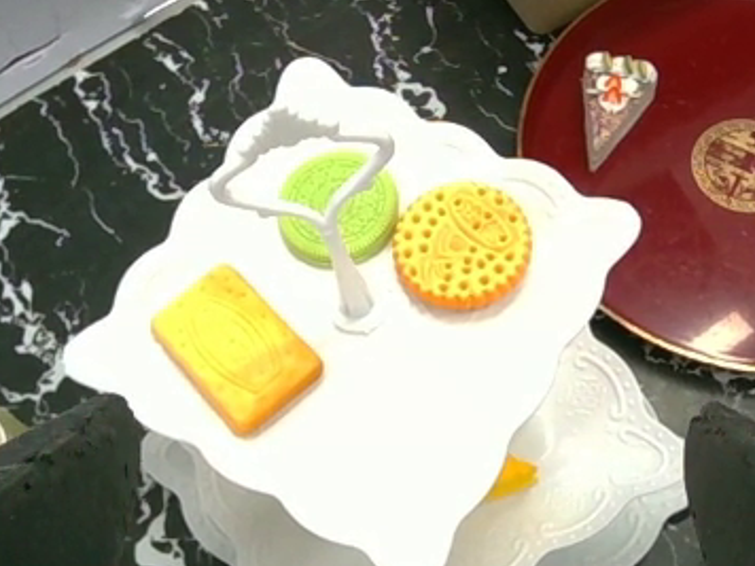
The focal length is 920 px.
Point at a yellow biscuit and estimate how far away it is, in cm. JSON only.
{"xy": [232, 344], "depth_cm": 30.7}
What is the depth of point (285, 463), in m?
0.29
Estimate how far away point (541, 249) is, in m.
0.32
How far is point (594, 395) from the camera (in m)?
0.42
